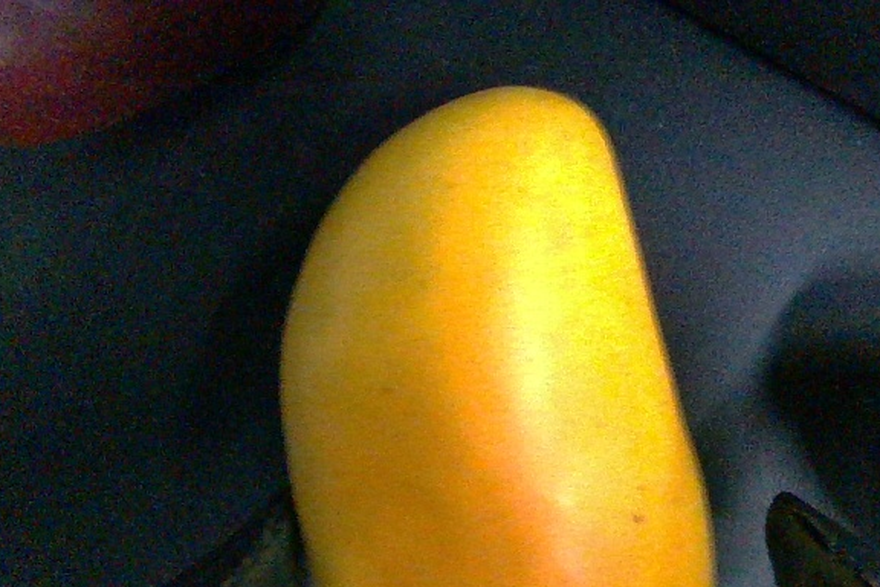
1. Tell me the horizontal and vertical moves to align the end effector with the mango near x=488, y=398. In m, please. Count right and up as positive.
(-0.008, +0.032)
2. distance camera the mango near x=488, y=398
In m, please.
0.070
